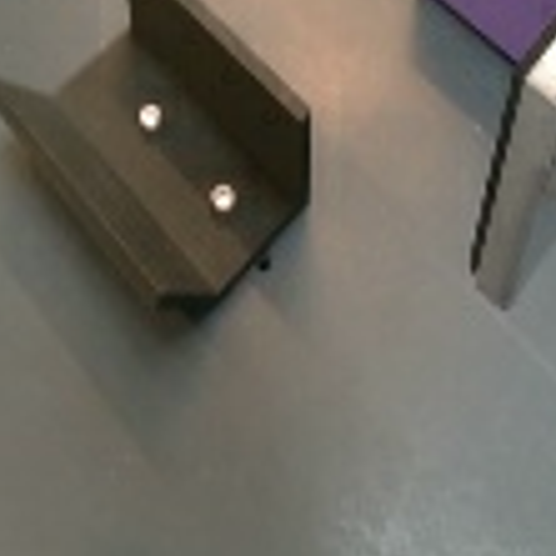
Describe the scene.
A dark, angled channel-shaped piece with two bright screw heads sits at the upper left over a plain grey surface. At the upper right are a grey and white part with a dark ridged edge and a corner of something flat and purple. The rest of the surface is mostly empty, with soft shadows and a faint glare near the bottom.
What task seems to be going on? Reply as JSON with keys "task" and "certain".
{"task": "unclear; possibly approaching or inspecting parts on a flat surface", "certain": false}
What's nearer the camera in this picture, pixel x=42, y=308 or pixel x=538, y=553?
Pixel x=538, y=553
Any idea how far pixel x=538, y=553 is from the spot at x=152, y=157 (inches)?
Around 8.2 in
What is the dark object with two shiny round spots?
It looks like a dark, channel-shaped bracket or holder with two screw heads in its base.
